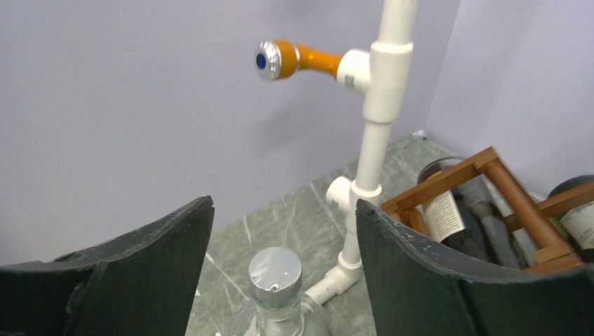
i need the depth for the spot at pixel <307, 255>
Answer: about 472 mm
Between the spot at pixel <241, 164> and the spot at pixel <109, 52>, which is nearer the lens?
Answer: the spot at pixel <109, 52>
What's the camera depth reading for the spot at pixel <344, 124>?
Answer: about 592 mm
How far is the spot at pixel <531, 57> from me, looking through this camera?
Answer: about 549 mm
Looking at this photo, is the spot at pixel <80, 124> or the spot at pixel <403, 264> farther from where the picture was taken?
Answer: the spot at pixel <80, 124>
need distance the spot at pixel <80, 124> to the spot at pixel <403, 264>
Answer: about 368 mm
